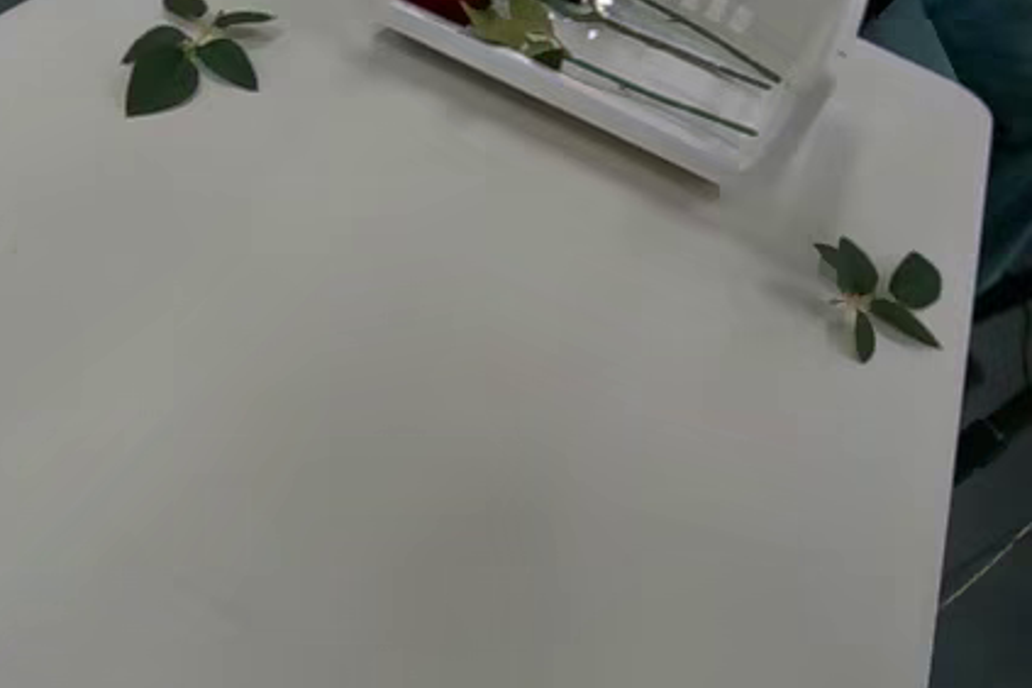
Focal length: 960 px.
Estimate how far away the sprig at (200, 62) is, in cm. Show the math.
True size ≈ 8.9 cm
Endpoints: (130, 48), (254, 74)
Size in pixels = √((254 − 130)² + (74 − 48)²) = 127 px
Distance from the camera = focal length × true size / size in pixels = 960 × 8.9 / 127 = 67.3 cm
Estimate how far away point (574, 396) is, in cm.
58.0
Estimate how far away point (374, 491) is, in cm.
50.6
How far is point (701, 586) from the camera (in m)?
0.516
